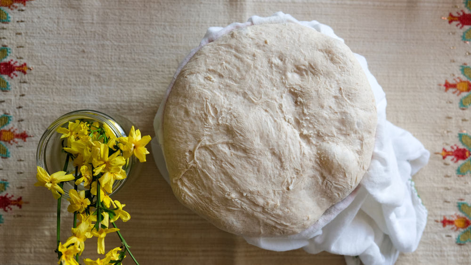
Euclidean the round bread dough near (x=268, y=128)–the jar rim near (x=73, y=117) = 18.9 cm
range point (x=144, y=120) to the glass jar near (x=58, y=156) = 13.3 cm
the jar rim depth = 38.5 cm
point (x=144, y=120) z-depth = 49.9 cm
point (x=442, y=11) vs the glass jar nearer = the glass jar
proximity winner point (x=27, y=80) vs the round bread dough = the round bread dough
